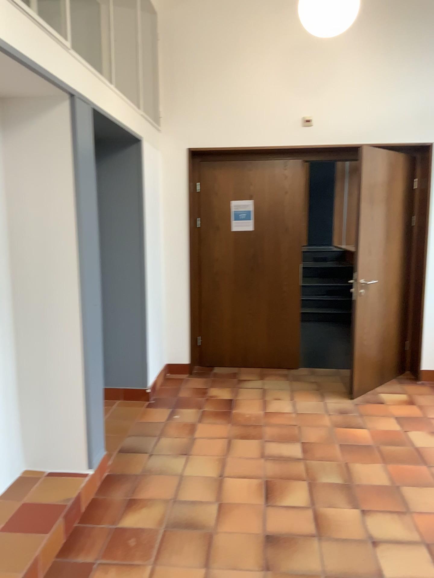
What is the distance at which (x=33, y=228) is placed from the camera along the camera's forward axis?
2582 mm

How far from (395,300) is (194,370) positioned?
2056 mm

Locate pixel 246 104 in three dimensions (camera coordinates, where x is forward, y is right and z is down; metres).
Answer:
(4.40, 0.28, -1.64)

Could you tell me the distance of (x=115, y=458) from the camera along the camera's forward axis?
3.05m

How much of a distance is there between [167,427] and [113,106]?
7.39 ft

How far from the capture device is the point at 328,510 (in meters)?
2.52

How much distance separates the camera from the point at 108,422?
358cm

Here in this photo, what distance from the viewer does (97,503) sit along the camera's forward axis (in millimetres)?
2574

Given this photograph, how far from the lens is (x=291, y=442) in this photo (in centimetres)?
329

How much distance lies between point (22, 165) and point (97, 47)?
233cm

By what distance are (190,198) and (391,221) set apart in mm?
1898

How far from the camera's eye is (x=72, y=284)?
102 inches

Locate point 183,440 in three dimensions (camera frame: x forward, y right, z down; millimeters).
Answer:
(3334, -229, 1094)

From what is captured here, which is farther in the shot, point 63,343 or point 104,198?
point 104,198

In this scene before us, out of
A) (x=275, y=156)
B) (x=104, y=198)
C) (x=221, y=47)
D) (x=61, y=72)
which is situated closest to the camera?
(x=61, y=72)

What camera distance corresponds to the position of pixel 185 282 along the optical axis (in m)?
4.77

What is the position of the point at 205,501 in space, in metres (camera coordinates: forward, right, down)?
(2.60, -0.06, 1.19)

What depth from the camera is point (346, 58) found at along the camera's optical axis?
428 cm

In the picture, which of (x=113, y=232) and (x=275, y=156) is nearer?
(x=113, y=232)

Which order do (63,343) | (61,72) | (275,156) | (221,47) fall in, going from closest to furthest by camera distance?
(61,72) < (63,343) < (221,47) < (275,156)

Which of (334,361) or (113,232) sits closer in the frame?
(113,232)

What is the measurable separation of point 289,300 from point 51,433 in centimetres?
279

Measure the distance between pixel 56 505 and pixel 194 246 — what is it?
9.61 ft
